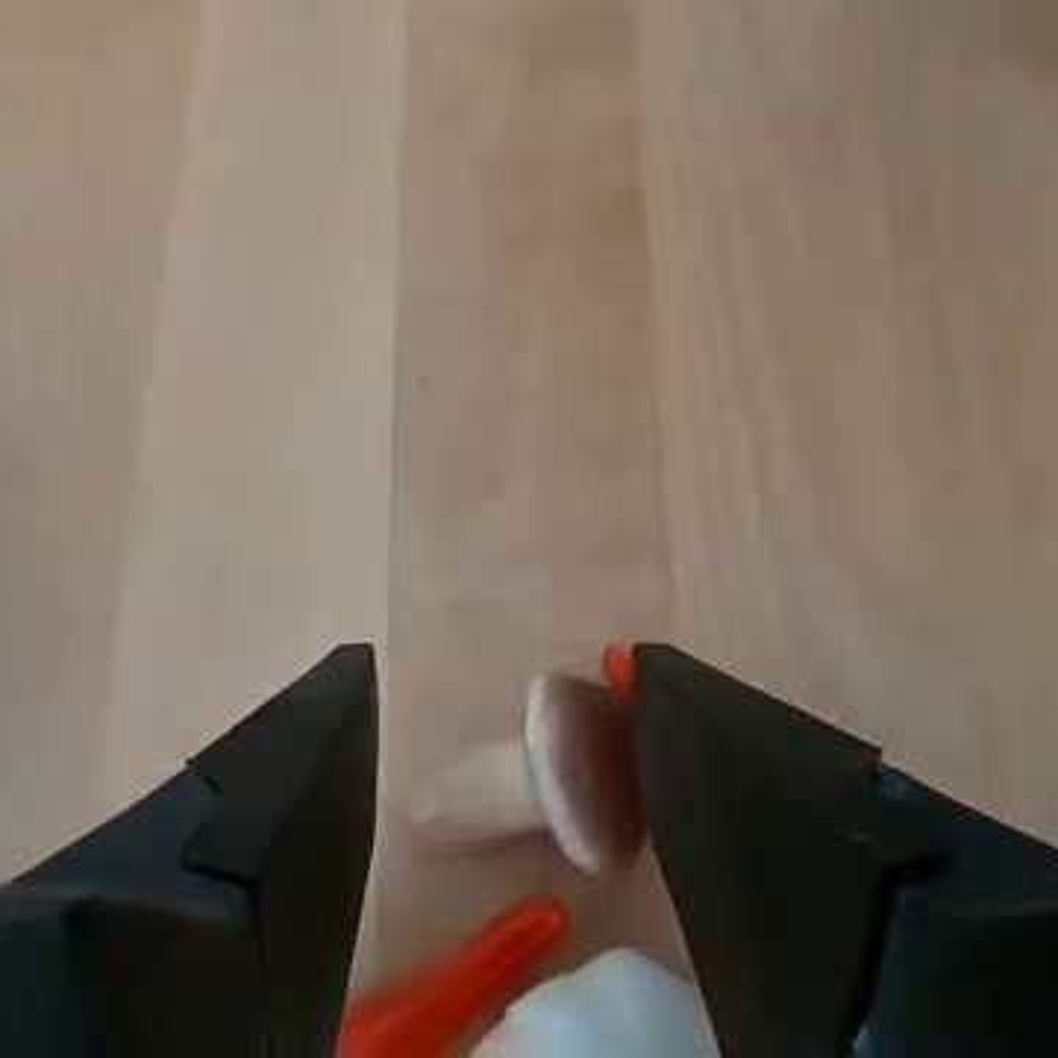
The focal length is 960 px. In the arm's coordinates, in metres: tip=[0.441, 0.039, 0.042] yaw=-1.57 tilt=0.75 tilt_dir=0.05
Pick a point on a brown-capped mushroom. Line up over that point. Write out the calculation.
Brown-capped mushroom: pixel (545, 771)
Where the gripper would land: (499, 755)
Error right in the picture ≈ 0.006 m
Error up in the picture ≈ -0.004 m
Picture right, in the arm's axes = (cos(yaw), sin(yaw)) = (cos(-1.57), sin(-1.57)) = (0.001, -1.000)
Picture up, in the arm's axes = (-sin(yaw), cos(yaw)) = (1.000, 0.001)
Move = error right · picture right + error up · picture up = 0.006 · (0.001, -1.000) + (-0.004) · (1.000, 0.001) = (-0.004, -0.006) m
New position = tip + move = (0.441, 0.039) + (-0.004, -0.006) = (0.437, 0.033) m
Length of the move = √((-0.004)² + (-0.006)²) = 0.007 m
Lined up before moving (within 0.02 m)? 0.007 < 0.02, so yes
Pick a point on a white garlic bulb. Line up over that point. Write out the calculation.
White garlic bulb: pixel (615, 1012)
Where the gripper would land: (499, 755)
Error right in the picture ≈ 0.014 m
Error up in the picture ≈ -0.034 m
Picture right, in the arm's axes = (cos(yaw), sin(yaw)) = (cos(-1.57), sin(-1.57)) = (0.001, -1.000)
Picture up, in the arm's axes = (-sin(yaw), cos(yaw)) = (1.000, 0.001)
Move = error right · picture right + error up · picture up = 0.014 · (0.001, -1.000) + (-0.034) · (1.000, 0.001) = (-0.034, -0.014) m
New position = tip + move = (0.441, 0.039) + (-0.034, -0.014) = (0.407, 0.025) m
Length of the move = √((-0.034)² + (-0.014)²) = 0.037 m
Lined up before moving (within 0.02 m)? 0.037 ≥ 0.02, so no
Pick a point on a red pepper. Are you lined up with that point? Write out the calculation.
Red pepper: pixel (456, 985)
Where the gripper would land: (499, 755)
Error right in the picture ≈ -0.006 m
Error up in the picture ≈ -0.031 m
Picture right, in the arm's axes = (cos(yaw), sin(yaw)) = (cos(-1.57), sin(-1.57)) = (0.001, -1.000)
Picture up, in the arm's axes = (-sin(yaw), cos(yaw)) = (1.000, 0.001)
Move = error right · picture right + error up · picture up = -0.006 · (0.001, -1.000) + (-0.031) · (1.000, 0.001) = (-0.031, 0.006) m
New position = tip + move = (0.441, 0.039) + (-0.031, 0.006) = (0.410, 0.045) m
Length of the move = √((-0.031)² + 0.006²) = 0.032 m
Lined up (within 0.02 m)? 0.032 ≥ 0.02, so no
